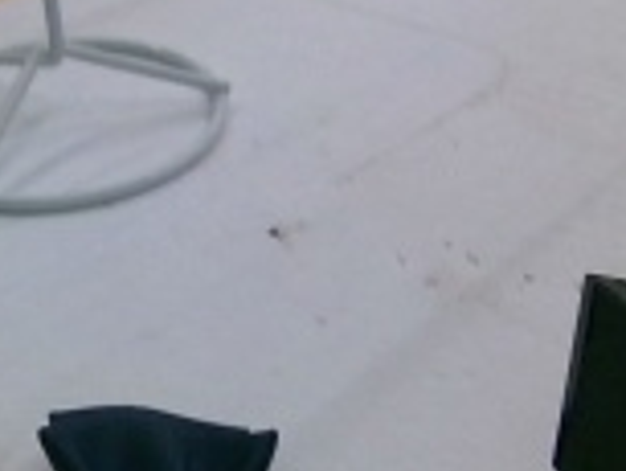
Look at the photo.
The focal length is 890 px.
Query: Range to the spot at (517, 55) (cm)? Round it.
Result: I'd estimate 40 cm.
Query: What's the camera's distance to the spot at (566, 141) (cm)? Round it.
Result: Approximately 34 cm.
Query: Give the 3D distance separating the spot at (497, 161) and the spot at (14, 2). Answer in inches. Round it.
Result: Roughly 10 in in a straight line.
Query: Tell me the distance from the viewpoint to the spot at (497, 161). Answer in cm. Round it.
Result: That's 33 cm.
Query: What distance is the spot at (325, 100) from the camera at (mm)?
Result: Close to 363 mm.
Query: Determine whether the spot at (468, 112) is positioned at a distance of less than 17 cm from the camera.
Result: No
